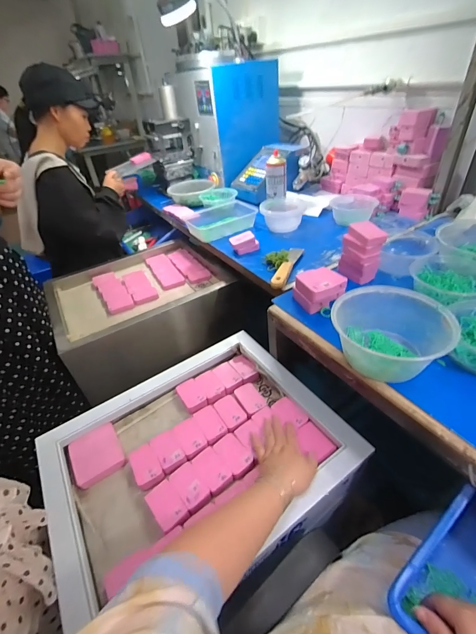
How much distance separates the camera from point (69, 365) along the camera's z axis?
2.869 ft

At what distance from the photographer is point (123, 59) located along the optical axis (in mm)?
2160

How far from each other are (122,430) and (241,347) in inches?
12.56

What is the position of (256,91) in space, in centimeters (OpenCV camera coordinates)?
(6.4, -77.8, 104.8)

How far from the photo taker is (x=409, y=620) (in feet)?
1.100

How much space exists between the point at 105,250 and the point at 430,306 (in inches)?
41.44

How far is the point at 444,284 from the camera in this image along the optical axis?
557 millimetres

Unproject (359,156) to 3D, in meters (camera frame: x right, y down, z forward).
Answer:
(0.400, -0.526, 0.998)

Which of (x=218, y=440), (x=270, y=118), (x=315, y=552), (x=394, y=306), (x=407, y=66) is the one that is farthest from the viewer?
(x=270, y=118)

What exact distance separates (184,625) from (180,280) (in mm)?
835

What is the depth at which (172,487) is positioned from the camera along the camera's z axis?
0.519 metres

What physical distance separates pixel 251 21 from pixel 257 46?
0.289 feet

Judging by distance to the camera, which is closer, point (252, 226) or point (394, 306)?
point (394, 306)

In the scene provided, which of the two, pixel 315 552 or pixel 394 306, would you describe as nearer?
pixel 315 552

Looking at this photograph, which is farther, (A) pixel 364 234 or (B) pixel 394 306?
(A) pixel 364 234

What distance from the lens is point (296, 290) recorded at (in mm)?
607

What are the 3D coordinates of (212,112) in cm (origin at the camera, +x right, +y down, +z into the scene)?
(-8.7, -70.0, 104.2)

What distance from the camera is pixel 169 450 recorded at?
1.881ft

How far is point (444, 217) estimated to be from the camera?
2.756 feet

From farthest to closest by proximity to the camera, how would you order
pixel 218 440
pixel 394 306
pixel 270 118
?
pixel 270 118 → pixel 218 440 → pixel 394 306

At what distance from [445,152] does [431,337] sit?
2.070ft

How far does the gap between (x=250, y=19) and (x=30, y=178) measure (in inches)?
41.72

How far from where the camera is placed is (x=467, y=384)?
18.59 inches
